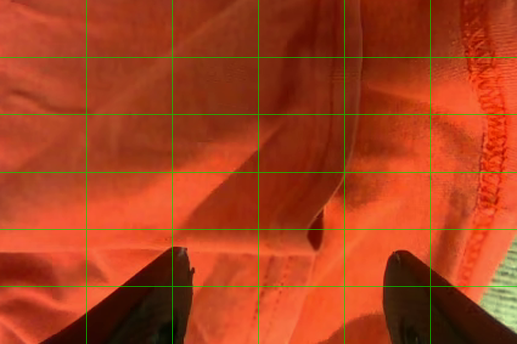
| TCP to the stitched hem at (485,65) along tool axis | 0.04 m |
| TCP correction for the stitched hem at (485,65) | right: 0.06 m; up: 0.04 m |
